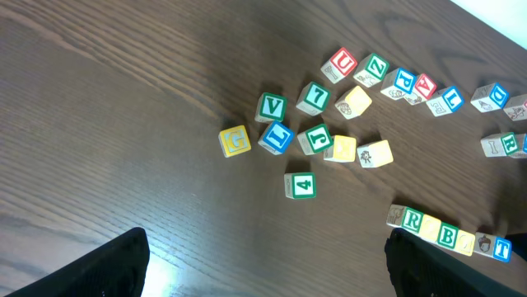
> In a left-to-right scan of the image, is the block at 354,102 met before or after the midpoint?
After
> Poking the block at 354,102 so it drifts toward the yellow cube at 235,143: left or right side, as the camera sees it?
Right
